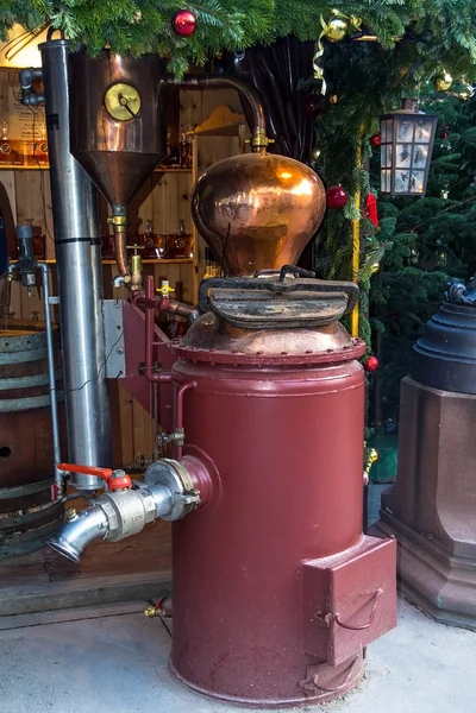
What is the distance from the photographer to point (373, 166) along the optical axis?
17.9 ft

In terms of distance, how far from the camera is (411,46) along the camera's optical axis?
118 inches

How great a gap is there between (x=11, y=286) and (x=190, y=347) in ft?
9.10

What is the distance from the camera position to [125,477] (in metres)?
2.50

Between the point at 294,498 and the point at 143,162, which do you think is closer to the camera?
the point at 294,498

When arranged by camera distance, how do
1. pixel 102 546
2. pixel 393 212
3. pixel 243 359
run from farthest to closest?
pixel 393 212 → pixel 102 546 → pixel 243 359

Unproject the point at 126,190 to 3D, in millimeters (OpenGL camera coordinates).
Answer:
(-469, 700, -3301)

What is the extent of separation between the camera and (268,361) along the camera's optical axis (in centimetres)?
248

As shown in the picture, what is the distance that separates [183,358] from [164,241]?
9.08ft

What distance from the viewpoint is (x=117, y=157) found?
10.4 feet

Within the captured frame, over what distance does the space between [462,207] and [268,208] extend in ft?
12.2

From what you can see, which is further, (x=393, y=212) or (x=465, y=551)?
(x=393, y=212)

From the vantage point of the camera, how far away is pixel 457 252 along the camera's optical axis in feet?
20.5

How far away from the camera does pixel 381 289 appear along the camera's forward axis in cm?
513

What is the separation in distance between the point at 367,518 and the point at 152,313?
176cm

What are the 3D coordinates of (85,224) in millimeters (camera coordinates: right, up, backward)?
(-650, 564, -3326)

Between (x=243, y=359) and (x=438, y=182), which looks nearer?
(x=243, y=359)

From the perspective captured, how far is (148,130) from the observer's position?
10.5 feet

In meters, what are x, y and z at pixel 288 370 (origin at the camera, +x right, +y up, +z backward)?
(0.16, -0.04, -2.53)

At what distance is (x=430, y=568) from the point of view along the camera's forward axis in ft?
11.3

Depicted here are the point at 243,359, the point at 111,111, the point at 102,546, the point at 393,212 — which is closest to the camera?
the point at 243,359

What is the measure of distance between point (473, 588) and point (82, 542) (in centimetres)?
175

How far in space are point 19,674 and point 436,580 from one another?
1.74 meters
